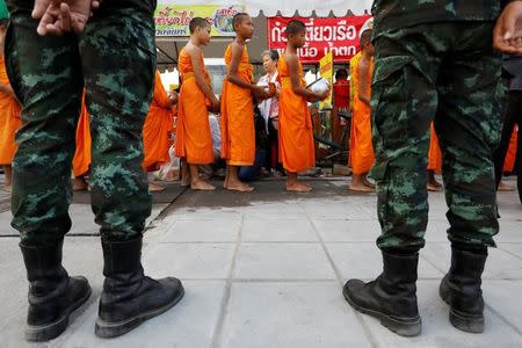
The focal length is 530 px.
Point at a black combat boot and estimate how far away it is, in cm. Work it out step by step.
Location: (50, 291)
Opposite edges: (48, 245), (51, 339)
Size in pixels = sqrt((51 - 48)^2 + (339 - 245)^2) = 94 px
Real size ≈ 28.9 cm
Distance = focal length * real size / size in pixels = 530 * 28.9 / 94 = 162.9 cm
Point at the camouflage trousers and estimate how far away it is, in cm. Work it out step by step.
Location: (57, 120)
Opposite edges: (59, 238), (96, 13)
Size in pixels = sqrt((96 - 59)^2 + (238 - 13)^2) = 228 px
Real size ≈ 70.0 cm
Distance = focal length * real size / size in pixels = 530 * 70.0 / 228 = 162.7 cm
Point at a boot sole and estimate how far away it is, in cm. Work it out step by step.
Location: (132, 321)
Opposite edges: (96, 335), (183, 295)
Size in pixels = sqrt((183 - 96)^2 + (335 - 295)^2) = 96 px
Real size ≈ 29.2 cm
Distance = focal length * real size / size in pixels = 530 * 29.2 / 96 = 161.2 cm
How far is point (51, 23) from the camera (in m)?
1.467
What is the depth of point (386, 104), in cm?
165.1
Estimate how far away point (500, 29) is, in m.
1.578
